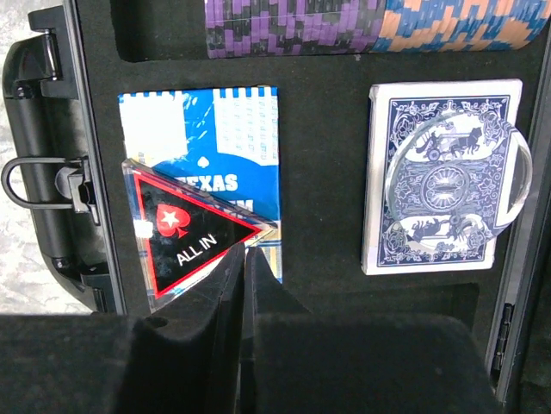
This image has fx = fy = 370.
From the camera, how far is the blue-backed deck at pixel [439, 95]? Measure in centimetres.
15.8 centimetres
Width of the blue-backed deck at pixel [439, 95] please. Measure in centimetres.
7.2 centimetres
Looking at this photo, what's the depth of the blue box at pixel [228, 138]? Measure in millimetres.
157 millimetres
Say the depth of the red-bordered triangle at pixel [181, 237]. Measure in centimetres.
16.2 centimetres
